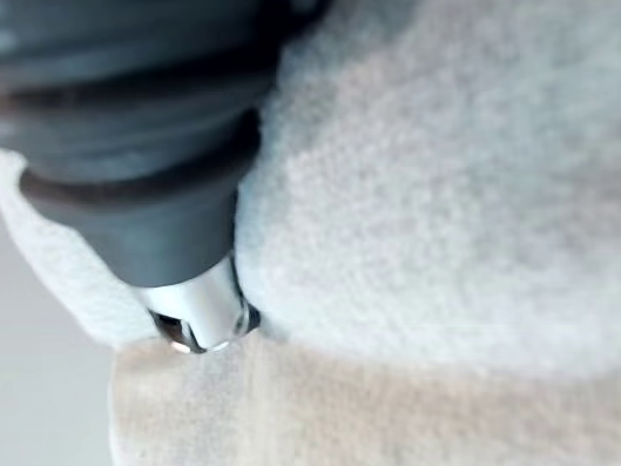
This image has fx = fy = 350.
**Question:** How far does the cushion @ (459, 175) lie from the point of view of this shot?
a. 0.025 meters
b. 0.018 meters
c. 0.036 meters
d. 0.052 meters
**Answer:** d.

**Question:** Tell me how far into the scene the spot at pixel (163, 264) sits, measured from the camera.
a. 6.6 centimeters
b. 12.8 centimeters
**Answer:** a.

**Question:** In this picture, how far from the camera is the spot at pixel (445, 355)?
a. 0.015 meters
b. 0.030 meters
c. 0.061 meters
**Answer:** c.

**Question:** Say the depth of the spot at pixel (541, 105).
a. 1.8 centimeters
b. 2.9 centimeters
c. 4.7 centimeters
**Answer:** c.

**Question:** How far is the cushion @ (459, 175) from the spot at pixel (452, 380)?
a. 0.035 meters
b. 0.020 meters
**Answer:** a.

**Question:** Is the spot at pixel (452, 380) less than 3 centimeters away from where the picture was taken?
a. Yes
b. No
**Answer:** b.

